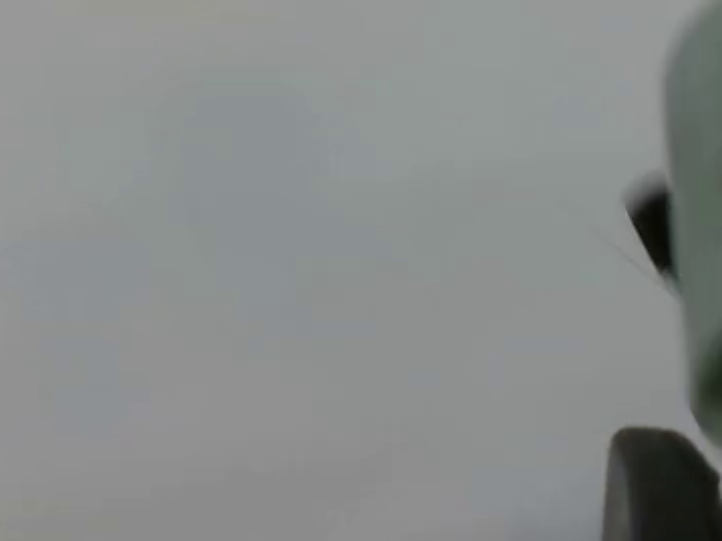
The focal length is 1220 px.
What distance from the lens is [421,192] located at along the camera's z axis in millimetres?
419

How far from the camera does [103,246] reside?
1.323 feet

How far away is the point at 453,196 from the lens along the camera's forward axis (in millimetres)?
423

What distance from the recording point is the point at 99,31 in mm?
369

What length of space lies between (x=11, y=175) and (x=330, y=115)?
10.3 centimetres

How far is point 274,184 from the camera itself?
0.406m

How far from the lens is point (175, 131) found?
1.279 feet

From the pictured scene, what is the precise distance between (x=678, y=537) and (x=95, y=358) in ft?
1.151

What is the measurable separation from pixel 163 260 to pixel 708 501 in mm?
328

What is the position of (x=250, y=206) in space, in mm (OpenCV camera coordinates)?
(-37, -22, 408)

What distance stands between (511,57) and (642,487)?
0.316 m

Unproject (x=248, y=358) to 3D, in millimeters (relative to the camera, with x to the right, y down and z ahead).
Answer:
(-40, 31, 437)

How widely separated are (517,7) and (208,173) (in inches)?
4.52

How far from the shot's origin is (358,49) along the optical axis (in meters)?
0.389

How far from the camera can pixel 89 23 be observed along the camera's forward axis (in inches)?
14.47

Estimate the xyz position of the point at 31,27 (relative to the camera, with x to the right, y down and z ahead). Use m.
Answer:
(-0.098, -0.073, 0.365)

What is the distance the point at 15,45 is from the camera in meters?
0.366

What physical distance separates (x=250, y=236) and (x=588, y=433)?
16.5 centimetres
